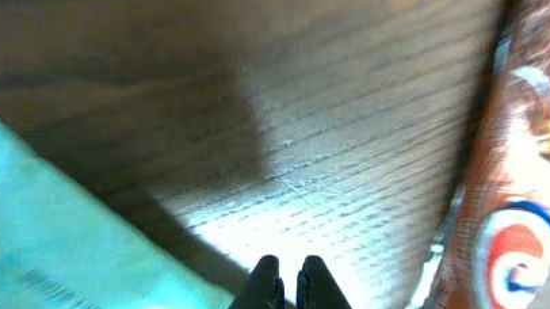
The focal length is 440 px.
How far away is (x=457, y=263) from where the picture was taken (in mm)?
120

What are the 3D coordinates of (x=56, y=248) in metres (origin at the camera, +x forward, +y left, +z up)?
(0.097, 0.047, -0.020)

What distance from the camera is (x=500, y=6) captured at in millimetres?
113

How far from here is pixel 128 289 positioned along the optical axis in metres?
0.104

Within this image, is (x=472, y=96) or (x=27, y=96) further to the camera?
(x=472, y=96)

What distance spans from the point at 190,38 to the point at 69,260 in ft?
0.182

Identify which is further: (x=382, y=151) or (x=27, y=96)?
(x=382, y=151)

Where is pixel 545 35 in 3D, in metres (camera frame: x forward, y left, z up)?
(0.103, -0.066, 0.029)

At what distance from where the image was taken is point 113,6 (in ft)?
0.303

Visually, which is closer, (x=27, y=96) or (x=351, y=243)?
(x=27, y=96)

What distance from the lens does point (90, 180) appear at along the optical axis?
0.337 ft

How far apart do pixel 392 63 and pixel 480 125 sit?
0.111 feet

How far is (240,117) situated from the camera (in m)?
0.106

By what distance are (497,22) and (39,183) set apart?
0.119 meters

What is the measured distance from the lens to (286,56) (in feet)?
0.342

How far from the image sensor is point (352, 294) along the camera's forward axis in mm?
130

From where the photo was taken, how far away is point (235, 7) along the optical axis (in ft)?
0.322

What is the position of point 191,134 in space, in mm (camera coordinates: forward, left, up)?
(105, 20, 5)

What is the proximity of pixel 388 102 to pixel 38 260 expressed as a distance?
90 mm

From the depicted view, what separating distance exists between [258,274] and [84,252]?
1.61 inches

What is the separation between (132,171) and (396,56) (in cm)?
7.1
